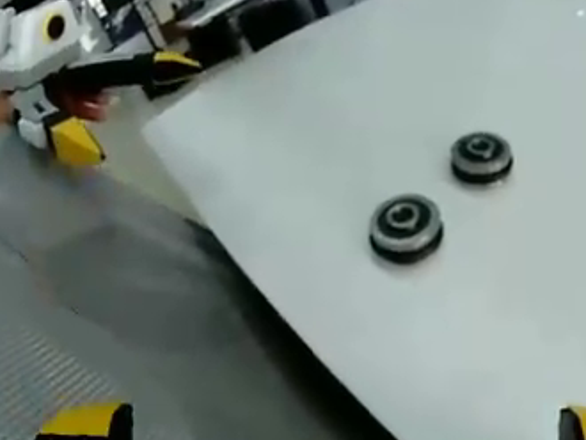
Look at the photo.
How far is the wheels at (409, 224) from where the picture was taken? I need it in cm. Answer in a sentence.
From the viewpoint of this photo, the wheels at (409, 224) is 19.9cm away.

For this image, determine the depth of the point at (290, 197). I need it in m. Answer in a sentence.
The point at (290, 197) lies at roughly 0.290m from the camera.

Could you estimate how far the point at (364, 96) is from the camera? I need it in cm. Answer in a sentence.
The camera is separated from the point at (364, 96) by 36.5cm.

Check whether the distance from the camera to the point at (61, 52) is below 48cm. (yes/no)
yes

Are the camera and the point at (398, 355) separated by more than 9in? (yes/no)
no

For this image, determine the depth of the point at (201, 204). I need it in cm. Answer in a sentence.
The distance between the lens and the point at (201, 204) is 33.3cm.

